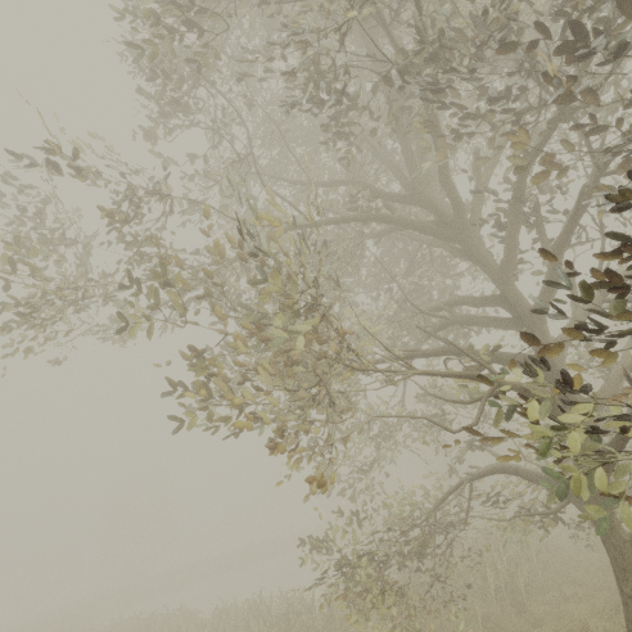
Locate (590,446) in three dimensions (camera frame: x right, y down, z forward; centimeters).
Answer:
(214, 102, 297)

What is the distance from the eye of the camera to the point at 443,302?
879cm

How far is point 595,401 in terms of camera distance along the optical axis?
2735 mm

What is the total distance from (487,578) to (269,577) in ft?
90.0

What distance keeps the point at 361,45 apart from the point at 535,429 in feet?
31.9

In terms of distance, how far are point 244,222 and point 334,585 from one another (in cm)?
740

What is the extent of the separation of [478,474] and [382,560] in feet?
8.61

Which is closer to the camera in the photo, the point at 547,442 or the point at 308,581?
the point at 547,442

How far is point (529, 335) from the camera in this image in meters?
3.11

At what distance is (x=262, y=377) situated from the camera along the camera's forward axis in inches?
175

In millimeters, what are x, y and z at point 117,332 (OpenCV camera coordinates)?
(-2099, 194, 4595)

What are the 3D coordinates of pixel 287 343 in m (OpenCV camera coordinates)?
(-0.31, 0.33, 4.74)

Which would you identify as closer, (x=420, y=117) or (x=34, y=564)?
(x=420, y=117)

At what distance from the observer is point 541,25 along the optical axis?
378 cm

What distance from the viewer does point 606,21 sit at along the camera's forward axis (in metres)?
4.10

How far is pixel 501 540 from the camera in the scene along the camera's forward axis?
13.5 m

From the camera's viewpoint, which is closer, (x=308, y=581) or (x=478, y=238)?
(x=478, y=238)

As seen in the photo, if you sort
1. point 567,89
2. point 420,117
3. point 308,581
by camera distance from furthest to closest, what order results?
point 308,581 → point 420,117 → point 567,89

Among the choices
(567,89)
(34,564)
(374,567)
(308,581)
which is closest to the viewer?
(567,89)

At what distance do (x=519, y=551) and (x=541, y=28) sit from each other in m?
14.9

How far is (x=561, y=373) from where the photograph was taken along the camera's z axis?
8.46ft

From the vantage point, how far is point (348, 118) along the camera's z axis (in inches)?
408
